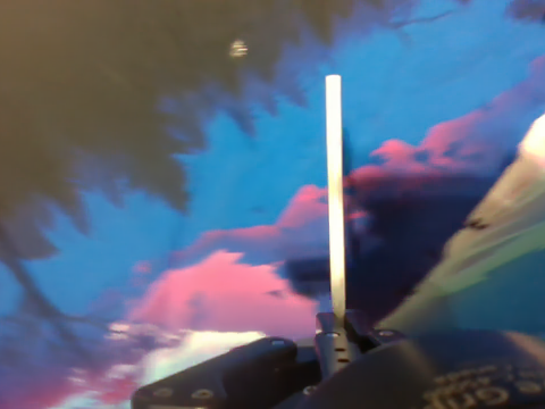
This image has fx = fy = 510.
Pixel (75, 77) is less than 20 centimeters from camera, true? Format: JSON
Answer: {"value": false}
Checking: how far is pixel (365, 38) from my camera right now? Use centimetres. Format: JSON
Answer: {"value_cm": 40.4}
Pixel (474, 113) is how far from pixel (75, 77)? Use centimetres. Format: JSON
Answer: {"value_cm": 31.9}
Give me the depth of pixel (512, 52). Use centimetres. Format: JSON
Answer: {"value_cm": 40.5}
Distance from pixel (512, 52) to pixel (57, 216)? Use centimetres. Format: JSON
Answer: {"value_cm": 39.0}
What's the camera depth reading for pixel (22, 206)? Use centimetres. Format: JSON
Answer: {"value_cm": 42.9}
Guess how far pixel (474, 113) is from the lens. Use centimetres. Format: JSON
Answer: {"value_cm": 41.3}
